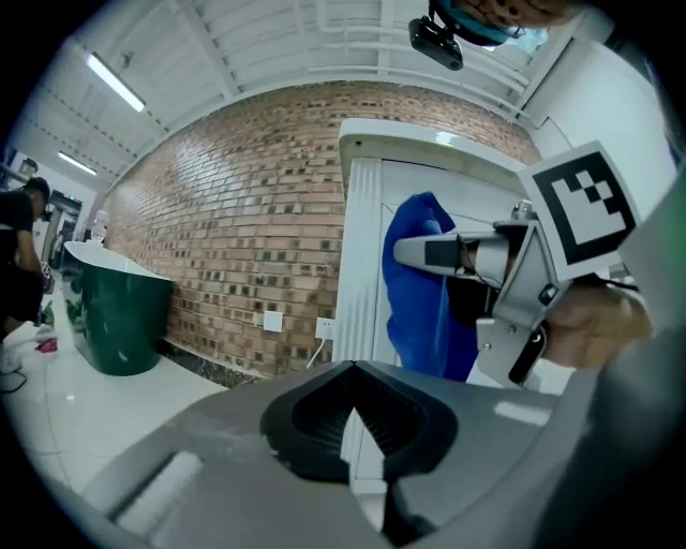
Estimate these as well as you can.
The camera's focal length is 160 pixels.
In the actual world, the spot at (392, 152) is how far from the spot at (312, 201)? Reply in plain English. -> Going straight from the spot at (392, 152) to the spot at (312, 201) covers 59.9 cm.
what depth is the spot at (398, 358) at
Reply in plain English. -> The spot at (398, 358) has a depth from the camera of 19.5 cm.
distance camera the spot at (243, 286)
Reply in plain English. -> The depth of the spot at (243, 286) is 69.6 cm.
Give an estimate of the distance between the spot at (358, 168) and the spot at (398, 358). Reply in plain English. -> distance from the spot at (358, 168) to the spot at (398, 358) is roughly 29.1 cm
